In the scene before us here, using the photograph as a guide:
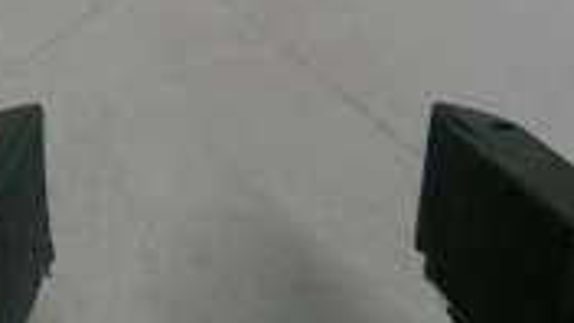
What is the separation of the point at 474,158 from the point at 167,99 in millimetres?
77

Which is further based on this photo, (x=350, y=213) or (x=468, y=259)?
(x=350, y=213)

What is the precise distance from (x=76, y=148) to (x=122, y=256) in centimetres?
2.5

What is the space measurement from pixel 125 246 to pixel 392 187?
0.055m

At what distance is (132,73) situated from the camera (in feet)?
0.490

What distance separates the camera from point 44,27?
151 mm

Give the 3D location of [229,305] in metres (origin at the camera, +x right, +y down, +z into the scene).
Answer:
(-0.011, 0.026, 0.132)

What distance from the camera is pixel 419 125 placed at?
0.155 m

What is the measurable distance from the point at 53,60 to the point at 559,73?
112 mm

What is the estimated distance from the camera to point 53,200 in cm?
13.4

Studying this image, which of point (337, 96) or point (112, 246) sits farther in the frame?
point (337, 96)

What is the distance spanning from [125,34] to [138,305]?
2.38 inches

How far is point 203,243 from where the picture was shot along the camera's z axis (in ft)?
0.446

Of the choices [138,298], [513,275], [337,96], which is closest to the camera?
[513,275]

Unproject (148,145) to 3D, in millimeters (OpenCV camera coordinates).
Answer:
(-29, -3, 143)

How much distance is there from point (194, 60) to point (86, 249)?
0.157 ft

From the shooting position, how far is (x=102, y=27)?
0.503 feet

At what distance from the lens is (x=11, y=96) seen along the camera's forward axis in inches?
5.60

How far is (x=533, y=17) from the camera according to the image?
0.173 meters

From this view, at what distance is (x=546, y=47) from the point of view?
0.558 ft

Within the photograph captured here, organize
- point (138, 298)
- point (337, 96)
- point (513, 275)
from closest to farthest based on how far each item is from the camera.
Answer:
point (513, 275) → point (138, 298) → point (337, 96)

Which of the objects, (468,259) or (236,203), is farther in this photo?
(236,203)

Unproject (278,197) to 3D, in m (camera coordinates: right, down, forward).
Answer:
(-0.002, 0.007, 0.143)
